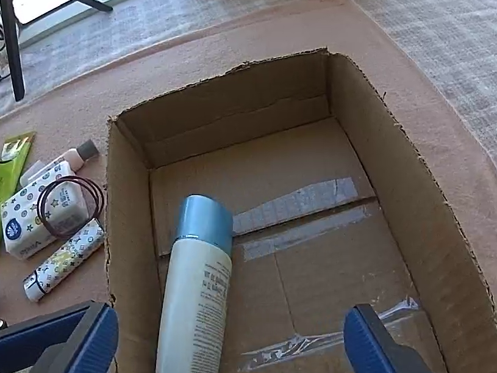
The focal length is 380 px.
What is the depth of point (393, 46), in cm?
31.9
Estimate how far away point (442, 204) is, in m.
0.165
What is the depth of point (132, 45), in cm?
41.8
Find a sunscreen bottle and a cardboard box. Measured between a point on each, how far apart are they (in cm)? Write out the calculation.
Sunscreen bottle: at (194, 305), depth: about 19.5 cm
Cardboard box: at (424, 179), depth: about 17.7 cm
Gap across the image: about 13.8 cm
Depth gap = 19.5 - 17.7 = 1.8 cm
Straight-line distance = sqrt(gap across the image^2 + depth gap^2) = sqrt(13.8^2 + 1.8^2) = 13.9 cm
